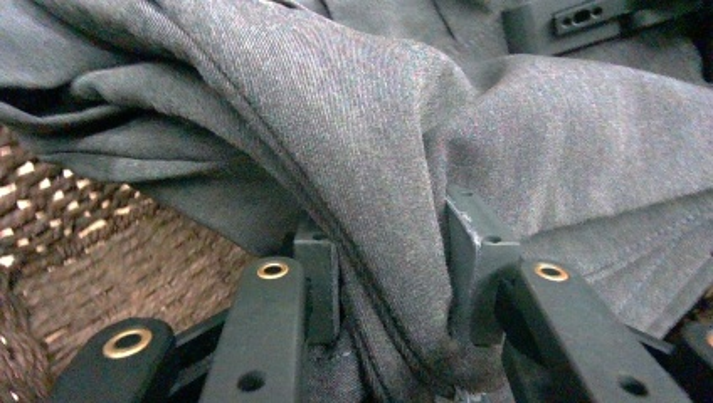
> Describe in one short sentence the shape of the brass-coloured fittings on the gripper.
They are round, like small rings.
> How far back from the lens is pixel (357, 66)?
Roughly 7.7 centimetres.
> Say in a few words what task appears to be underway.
Picking up a grey garment
> How much more remote from the camera is pixel (155, 158) than pixel (364, 136)?
Roughly 2.2 centimetres.
> Depth estimate for the cloth @ (545, 141), please.
Roughly 11.1 centimetres.
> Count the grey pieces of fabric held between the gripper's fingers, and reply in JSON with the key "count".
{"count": 1}
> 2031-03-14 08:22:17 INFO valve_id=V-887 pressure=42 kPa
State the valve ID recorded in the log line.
The valve ID is V-887.
